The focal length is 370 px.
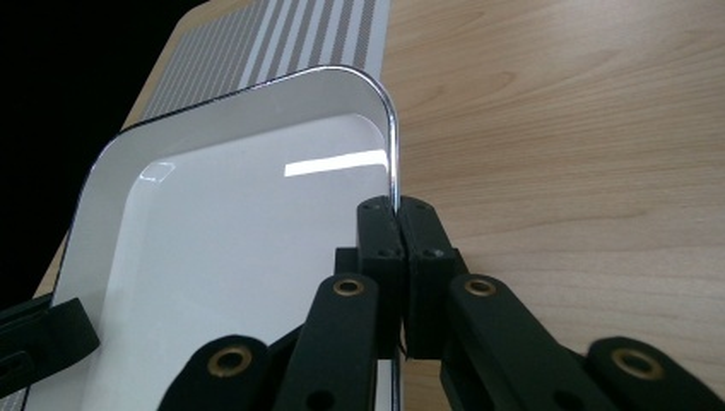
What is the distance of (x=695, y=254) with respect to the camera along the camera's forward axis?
142 mm

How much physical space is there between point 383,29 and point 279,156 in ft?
0.597

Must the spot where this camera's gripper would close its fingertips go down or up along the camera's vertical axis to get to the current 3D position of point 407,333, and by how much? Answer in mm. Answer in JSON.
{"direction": "down", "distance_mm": 19}

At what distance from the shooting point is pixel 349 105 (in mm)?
144

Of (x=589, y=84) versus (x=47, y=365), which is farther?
(x=589, y=84)

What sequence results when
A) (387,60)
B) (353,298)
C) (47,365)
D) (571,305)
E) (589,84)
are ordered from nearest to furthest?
(353,298), (47,365), (571,305), (589,84), (387,60)

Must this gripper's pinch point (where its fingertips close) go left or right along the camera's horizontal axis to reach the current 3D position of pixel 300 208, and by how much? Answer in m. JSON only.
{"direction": "left", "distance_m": 0.032}

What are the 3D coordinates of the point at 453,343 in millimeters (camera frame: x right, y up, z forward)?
(18, -27, 72)

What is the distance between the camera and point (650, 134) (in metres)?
0.169

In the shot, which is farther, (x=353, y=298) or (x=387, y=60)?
(x=387, y=60)

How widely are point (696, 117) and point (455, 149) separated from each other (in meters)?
0.107

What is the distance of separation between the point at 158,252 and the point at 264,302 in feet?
0.232

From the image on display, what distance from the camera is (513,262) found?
0.556 ft

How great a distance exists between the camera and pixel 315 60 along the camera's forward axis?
0.312m

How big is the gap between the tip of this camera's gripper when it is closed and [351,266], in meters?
0.035

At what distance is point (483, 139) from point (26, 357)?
8.69 inches

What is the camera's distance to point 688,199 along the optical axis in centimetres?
15.1

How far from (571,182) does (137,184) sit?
0.208m

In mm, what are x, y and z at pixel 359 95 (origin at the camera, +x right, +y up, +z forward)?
(-1, 39, 133)

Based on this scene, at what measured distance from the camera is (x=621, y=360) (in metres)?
0.053

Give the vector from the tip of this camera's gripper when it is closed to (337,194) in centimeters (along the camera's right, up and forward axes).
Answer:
(-1.8, 1.0, 2.4)

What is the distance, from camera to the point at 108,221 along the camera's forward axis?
168mm

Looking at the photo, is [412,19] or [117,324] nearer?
[117,324]

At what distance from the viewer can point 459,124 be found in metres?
0.219

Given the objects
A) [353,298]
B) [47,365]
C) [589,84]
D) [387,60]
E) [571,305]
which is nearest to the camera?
[353,298]

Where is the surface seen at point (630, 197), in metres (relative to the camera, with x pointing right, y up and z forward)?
(0.117, 0.003, 0.161)

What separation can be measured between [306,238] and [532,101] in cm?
15.0
